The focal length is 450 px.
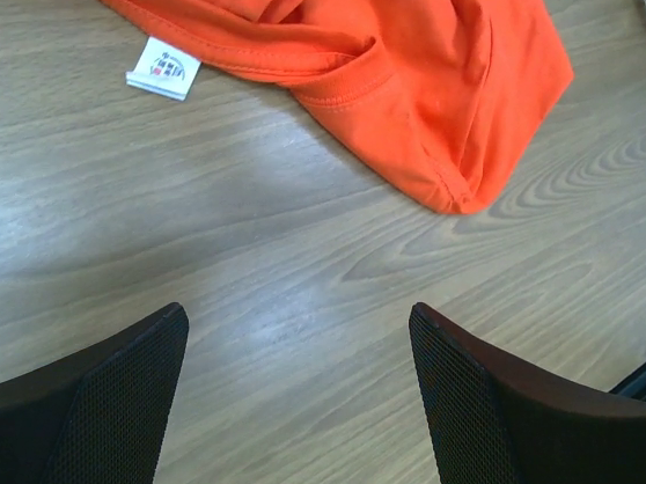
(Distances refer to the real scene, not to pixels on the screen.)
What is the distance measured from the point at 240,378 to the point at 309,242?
81 mm

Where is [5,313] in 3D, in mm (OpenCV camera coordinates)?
(-133, 30, 184)

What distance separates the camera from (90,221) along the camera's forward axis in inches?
7.88

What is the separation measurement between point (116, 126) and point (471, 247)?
22.9 cm

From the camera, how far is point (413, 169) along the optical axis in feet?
0.865

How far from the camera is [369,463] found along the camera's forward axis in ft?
0.886

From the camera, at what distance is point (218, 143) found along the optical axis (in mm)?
228

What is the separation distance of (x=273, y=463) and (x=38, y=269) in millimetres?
153

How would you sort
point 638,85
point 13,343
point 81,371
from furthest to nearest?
point 638,85, point 13,343, point 81,371

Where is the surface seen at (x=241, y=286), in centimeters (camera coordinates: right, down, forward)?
(-4.2, 2.3, 23.3)

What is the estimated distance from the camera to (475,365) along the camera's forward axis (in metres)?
0.091

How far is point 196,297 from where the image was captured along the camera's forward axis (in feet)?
0.729

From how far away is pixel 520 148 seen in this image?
12.56 inches

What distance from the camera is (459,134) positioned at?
0.917 ft

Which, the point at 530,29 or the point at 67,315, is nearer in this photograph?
the point at 67,315

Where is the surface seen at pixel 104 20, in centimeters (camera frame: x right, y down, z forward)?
(-9.9, -10.0, 20.4)

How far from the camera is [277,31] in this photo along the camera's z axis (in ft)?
0.725

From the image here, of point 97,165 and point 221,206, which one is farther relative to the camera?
point 221,206

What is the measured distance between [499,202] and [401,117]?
11.6 cm

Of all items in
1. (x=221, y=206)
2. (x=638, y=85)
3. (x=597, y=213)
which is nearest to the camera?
(x=221, y=206)

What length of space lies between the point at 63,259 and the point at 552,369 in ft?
1.134

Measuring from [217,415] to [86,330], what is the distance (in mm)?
76

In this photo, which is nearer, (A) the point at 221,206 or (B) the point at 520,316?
(A) the point at 221,206
